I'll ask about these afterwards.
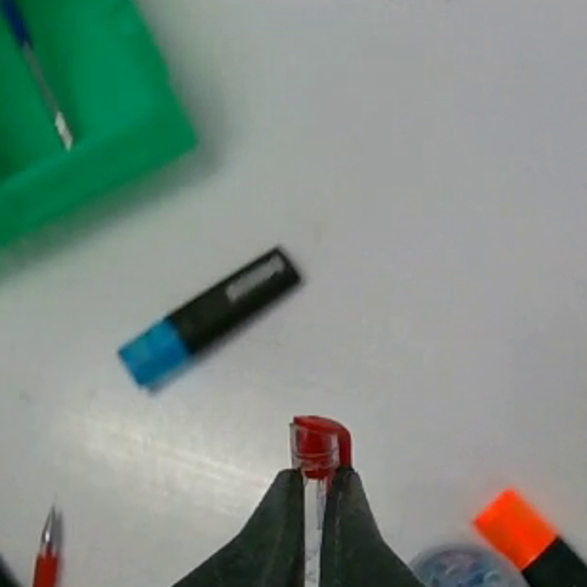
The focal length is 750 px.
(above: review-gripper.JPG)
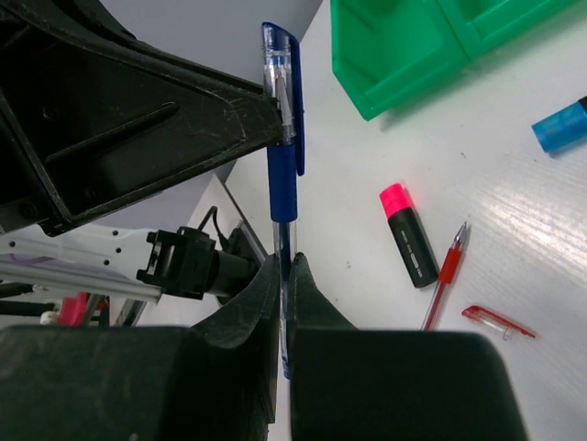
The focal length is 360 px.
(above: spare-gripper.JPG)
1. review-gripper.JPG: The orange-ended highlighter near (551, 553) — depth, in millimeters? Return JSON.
{"answer_mm": 343}
